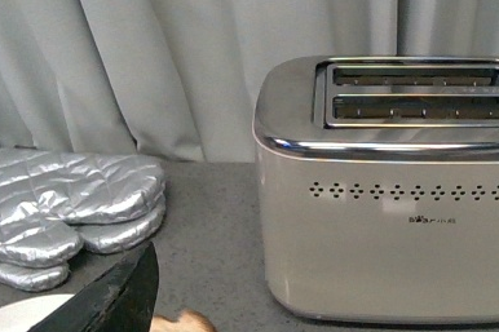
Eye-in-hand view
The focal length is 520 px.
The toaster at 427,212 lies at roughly 34.7 cm from the camera.
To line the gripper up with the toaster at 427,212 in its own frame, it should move 6.5 cm to the right and 14.6 cm down.
